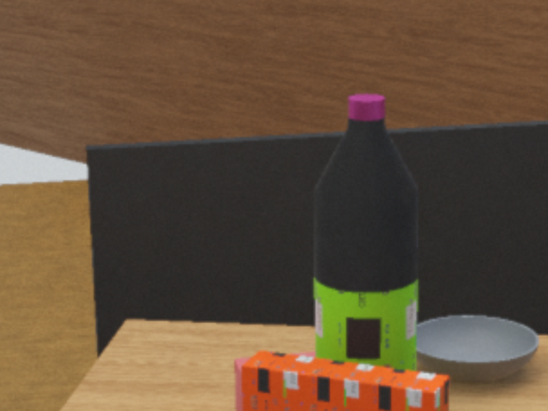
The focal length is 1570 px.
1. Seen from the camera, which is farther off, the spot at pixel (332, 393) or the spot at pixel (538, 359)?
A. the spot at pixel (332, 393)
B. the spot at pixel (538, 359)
B
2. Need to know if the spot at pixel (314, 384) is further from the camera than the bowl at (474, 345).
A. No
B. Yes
A
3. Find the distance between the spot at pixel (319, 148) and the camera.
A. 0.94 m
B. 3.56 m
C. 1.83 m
C
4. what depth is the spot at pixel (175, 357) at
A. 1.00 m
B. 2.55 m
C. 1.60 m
C
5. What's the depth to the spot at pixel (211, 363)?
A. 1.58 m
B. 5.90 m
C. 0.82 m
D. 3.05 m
A
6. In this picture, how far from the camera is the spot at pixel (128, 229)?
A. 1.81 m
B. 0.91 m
A
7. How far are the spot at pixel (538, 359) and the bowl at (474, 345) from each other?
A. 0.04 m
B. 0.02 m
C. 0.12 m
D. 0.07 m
D
